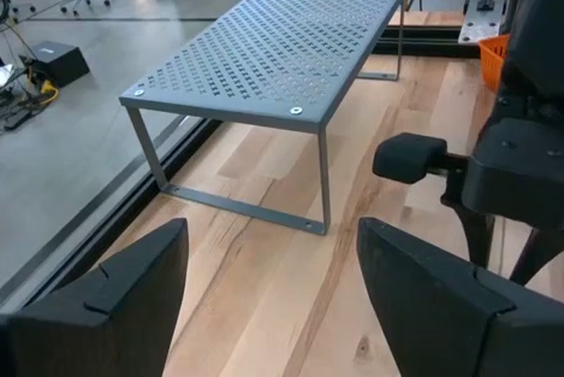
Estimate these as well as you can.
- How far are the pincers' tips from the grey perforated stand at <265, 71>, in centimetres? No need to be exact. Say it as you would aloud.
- twenty-nine centimetres
